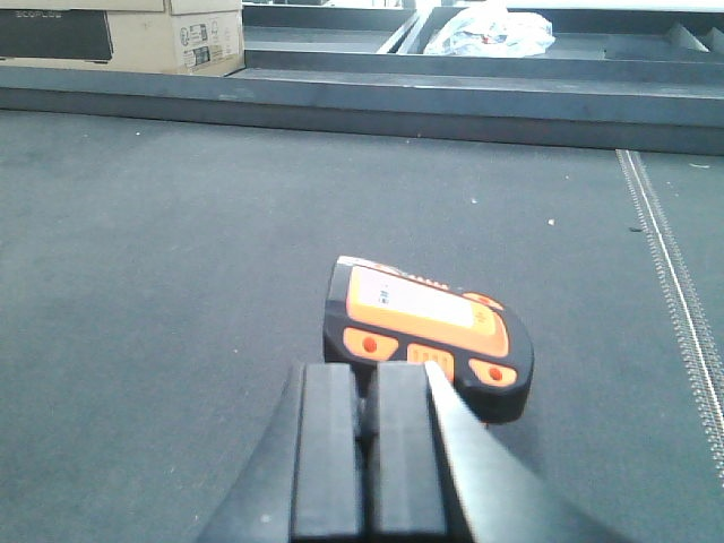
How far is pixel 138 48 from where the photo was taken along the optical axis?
91.6 centimetres

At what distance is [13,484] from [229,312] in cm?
20.9

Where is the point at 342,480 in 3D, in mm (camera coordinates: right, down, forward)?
(-3, 34, 85)

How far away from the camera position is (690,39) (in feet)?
4.905

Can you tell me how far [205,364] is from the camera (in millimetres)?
472

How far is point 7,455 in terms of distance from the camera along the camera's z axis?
406 mm

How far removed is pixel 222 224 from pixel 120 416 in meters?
0.282

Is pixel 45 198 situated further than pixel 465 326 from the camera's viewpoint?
Yes

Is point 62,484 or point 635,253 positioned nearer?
point 62,484

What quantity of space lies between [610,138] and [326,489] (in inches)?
31.49

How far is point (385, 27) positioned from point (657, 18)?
796 millimetres

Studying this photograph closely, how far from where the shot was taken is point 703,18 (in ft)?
5.258

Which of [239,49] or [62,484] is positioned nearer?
[62,484]

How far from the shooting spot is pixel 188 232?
65.2 centimetres

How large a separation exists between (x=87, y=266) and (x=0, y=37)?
2.028 feet

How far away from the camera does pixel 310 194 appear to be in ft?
2.352

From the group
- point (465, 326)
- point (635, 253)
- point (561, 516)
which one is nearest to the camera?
point (561, 516)

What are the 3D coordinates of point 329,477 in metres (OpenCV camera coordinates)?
(-0.005, 0.034, 0.085)

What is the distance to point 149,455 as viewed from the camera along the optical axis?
1.317 feet

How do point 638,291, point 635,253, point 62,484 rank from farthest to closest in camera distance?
1. point 635,253
2. point 638,291
3. point 62,484

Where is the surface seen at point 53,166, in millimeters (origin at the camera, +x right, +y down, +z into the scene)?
(-445, -124, 816)

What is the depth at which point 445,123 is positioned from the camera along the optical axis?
2.714 ft

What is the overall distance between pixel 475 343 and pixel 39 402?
0.371 metres
